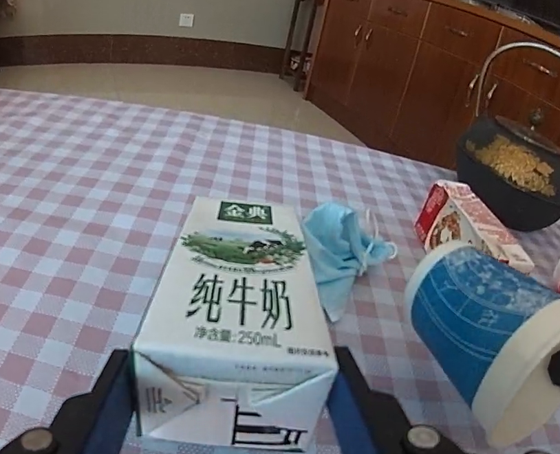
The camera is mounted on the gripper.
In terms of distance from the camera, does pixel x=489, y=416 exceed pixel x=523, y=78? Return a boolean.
False
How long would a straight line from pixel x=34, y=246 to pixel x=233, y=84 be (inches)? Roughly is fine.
Roughly 89 inches in a straight line.
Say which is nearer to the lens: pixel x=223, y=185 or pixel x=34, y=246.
Going with pixel x=34, y=246.
